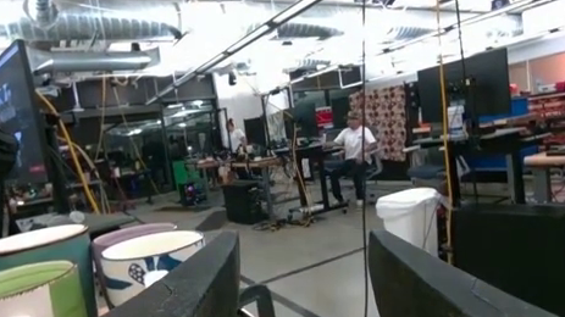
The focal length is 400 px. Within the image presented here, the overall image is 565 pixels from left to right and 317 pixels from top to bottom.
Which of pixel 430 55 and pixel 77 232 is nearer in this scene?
pixel 77 232

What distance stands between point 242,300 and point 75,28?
4285 mm

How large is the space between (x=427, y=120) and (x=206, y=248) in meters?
3.028

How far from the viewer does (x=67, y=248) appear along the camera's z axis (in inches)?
13.69

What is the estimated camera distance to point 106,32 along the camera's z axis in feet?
14.102

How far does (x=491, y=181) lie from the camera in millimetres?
3578

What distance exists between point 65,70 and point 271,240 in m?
3.252

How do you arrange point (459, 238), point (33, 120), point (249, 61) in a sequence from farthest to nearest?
point (249, 61) → point (459, 238) → point (33, 120)

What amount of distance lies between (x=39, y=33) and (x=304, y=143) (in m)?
3.124

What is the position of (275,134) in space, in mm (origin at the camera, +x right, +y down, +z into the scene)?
(-104, -317, 5349)

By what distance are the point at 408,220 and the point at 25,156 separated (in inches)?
89.31

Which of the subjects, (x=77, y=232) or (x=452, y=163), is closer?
(x=77, y=232)

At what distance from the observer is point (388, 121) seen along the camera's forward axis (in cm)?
481.9

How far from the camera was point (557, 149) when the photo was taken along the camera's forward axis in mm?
2259

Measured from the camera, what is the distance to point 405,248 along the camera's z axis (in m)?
0.090

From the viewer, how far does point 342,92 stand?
5285 millimetres

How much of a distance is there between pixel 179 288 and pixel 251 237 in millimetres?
4416

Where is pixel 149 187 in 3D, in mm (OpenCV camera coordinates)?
(-1793, 388, 5239)

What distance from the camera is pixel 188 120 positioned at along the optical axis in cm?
548.6

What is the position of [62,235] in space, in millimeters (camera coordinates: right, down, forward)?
(-206, 73, 358)

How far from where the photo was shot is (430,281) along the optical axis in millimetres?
73

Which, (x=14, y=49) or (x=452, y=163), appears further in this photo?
(x=452, y=163)

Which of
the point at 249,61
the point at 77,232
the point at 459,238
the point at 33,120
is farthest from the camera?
the point at 249,61
